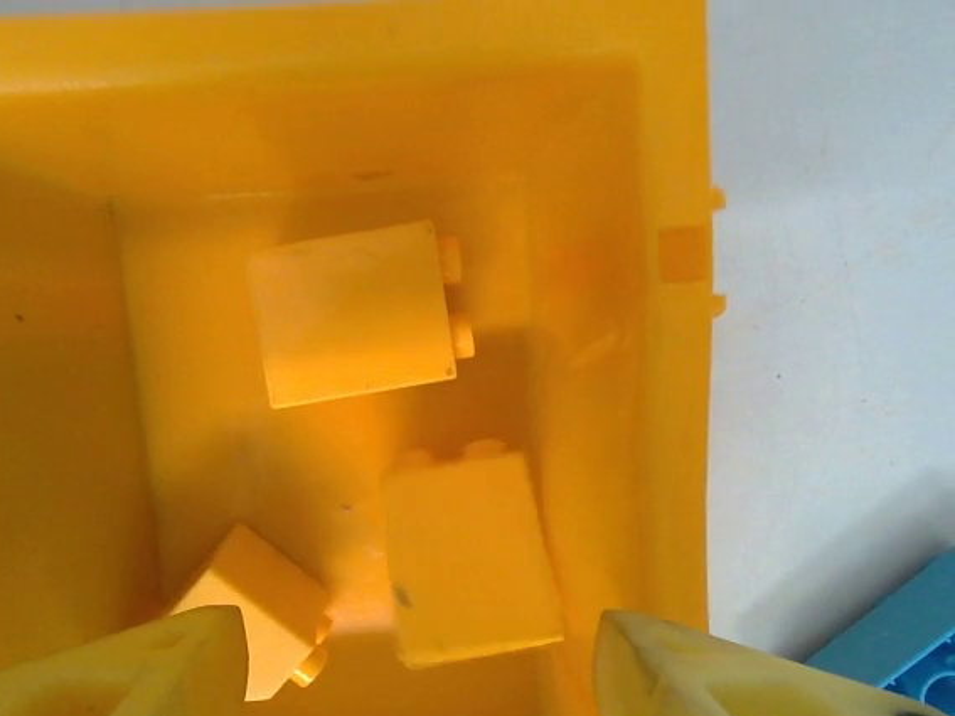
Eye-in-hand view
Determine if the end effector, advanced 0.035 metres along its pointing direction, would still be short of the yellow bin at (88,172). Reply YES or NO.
YES

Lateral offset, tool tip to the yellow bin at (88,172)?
63 millimetres left

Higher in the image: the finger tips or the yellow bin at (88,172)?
the yellow bin at (88,172)

